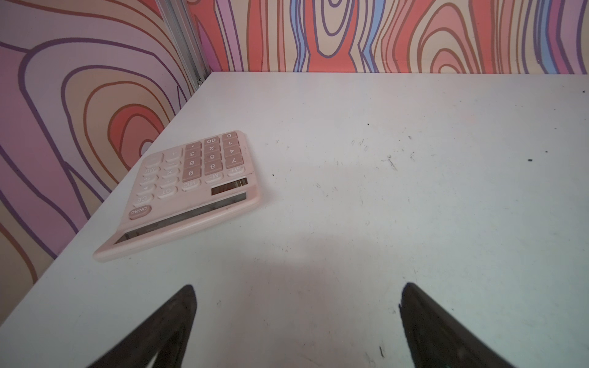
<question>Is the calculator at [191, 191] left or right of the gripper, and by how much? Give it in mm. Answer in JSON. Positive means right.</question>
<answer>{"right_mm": -95}</answer>
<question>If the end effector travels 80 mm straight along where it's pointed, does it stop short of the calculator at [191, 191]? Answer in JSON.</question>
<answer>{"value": true}</answer>
